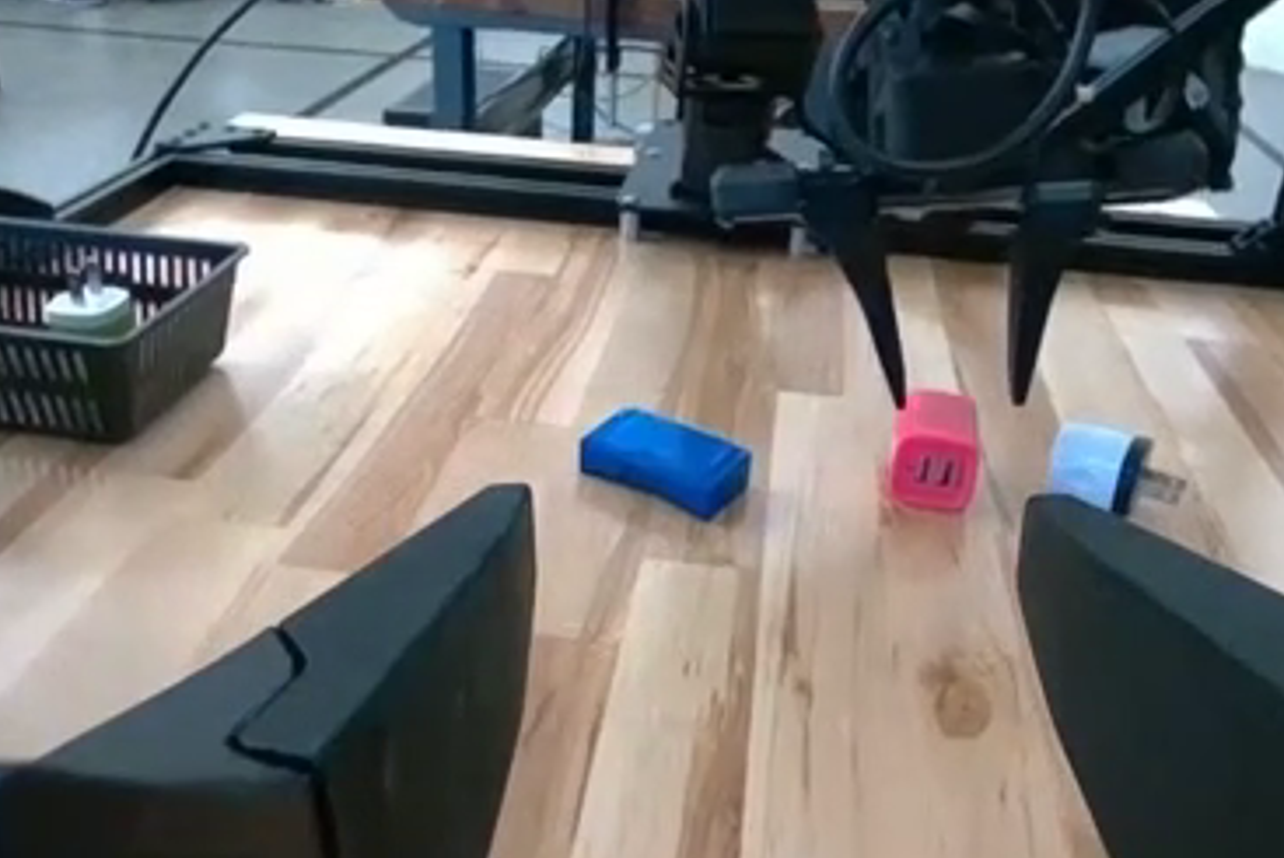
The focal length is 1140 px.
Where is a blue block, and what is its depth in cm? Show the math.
Position in the image: (648, 453)
Edge pixels: (589, 431), (743, 489)
Size in the image = √((743 − 589)² + (489 − 431)²) = 165 px
Actual size ≈ 6.6 cm
Depth = focal length × actual size / size in the image = 1140 × 6.6 / 165 = 45.6 cm
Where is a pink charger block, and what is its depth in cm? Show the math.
Position in the image: (935, 425)
Edge pixels: (932, 393), (932, 509)
Size in the image = 509 − 393 = 116 px
Actual size ≈ 4.6 cm
Depth = focal length × actual size / size in the image = 1140 × 4.6 / 116 = 45.2 cm
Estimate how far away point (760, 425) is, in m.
0.507
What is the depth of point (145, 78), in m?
3.870
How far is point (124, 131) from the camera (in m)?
3.321
